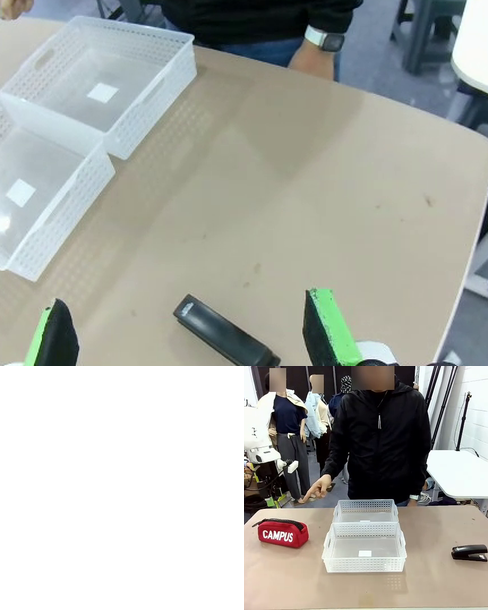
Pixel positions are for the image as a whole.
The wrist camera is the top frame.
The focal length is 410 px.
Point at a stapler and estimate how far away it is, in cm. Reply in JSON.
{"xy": [225, 338], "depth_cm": 38.9}
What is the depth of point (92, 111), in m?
0.638
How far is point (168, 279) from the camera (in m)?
0.472
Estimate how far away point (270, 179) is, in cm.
51.7
